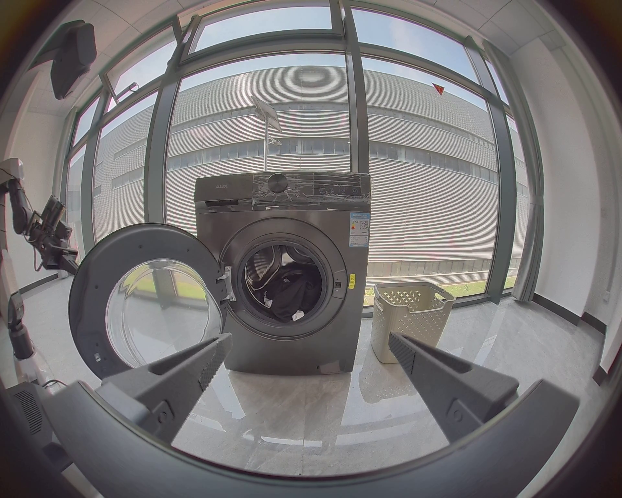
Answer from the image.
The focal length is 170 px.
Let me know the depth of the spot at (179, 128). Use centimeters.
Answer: 95.5 centimeters
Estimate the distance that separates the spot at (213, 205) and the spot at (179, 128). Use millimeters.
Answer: 1189 millimeters
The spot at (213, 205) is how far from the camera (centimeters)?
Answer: 49.1 centimeters
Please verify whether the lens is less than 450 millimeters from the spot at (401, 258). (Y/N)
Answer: N
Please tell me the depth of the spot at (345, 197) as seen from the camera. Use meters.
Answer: 0.496 meters
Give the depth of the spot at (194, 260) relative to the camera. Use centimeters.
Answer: 42.2 centimeters
